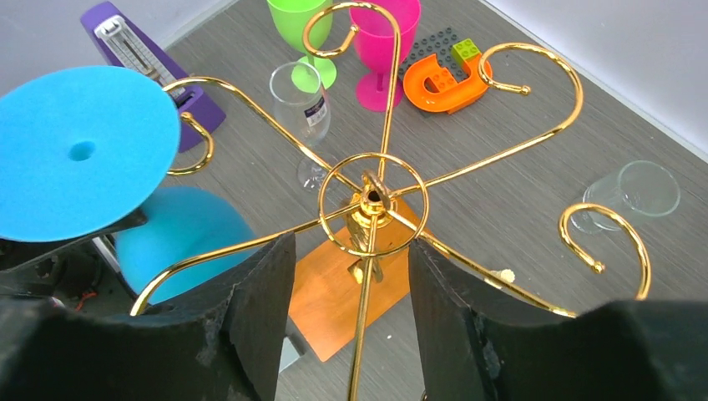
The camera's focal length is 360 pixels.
[request] I need to line up with the small wooden block. How far sideways in cm? A rough figure will do.
[reply] Left: 4 cm
[request] Would moving the gripper 30 cm in its pointing direction leave it still before the small wooden block? Return a boolean.
[reply] False
[request] Do we move right or left to line up with the purple metronome?
[reply] Left
